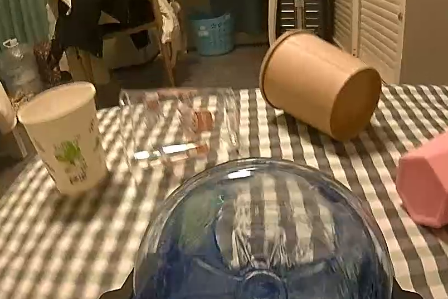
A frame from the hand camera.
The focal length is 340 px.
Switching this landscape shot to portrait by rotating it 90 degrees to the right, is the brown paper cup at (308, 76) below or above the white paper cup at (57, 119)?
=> below
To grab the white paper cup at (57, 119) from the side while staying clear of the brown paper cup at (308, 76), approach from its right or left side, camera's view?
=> left
